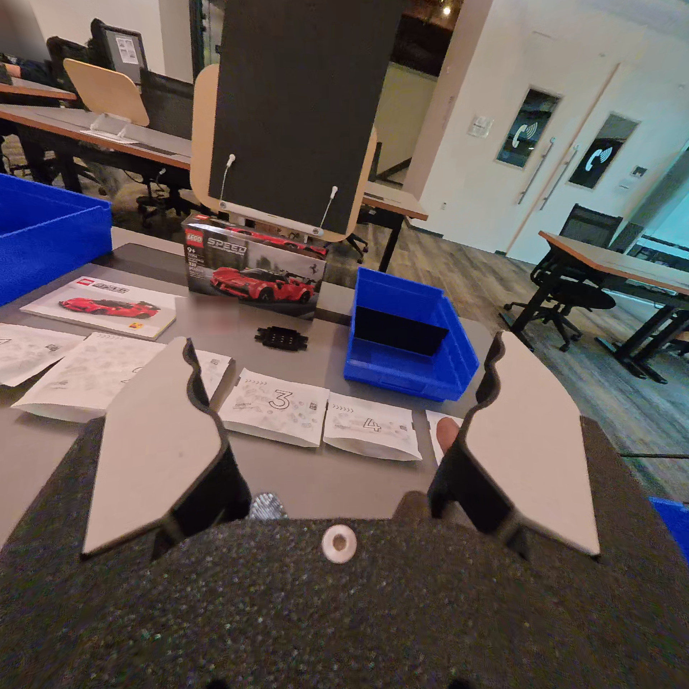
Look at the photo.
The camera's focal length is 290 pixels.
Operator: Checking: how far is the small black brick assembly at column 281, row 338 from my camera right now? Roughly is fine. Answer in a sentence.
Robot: Its depth is about 0.5 m.
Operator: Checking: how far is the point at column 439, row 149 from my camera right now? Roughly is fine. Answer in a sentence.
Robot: Its depth is about 4.0 m.
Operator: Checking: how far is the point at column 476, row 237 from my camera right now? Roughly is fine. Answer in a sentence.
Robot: Its depth is about 4.6 m.
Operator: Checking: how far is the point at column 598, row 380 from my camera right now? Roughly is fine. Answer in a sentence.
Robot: Its depth is about 2.2 m.
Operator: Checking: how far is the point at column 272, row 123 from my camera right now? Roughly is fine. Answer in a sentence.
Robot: Its depth is about 0.5 m.
